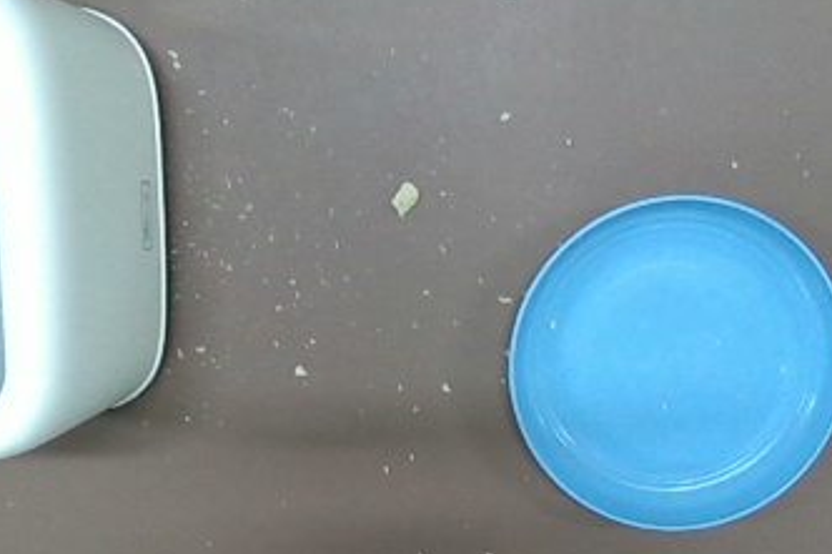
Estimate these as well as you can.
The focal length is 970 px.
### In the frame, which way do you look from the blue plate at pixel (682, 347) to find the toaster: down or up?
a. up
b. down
a. up

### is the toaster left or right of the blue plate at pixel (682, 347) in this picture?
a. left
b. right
a. left

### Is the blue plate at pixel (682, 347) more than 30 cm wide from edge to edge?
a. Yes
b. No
b. No

